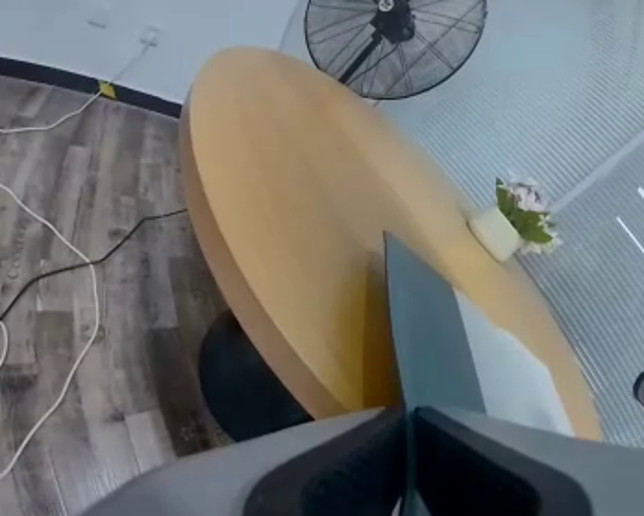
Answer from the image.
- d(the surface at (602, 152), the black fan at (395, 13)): 100 cm
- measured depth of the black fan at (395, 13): 93 cm
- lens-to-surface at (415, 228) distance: 31 cm
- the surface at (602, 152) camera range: 65 cm
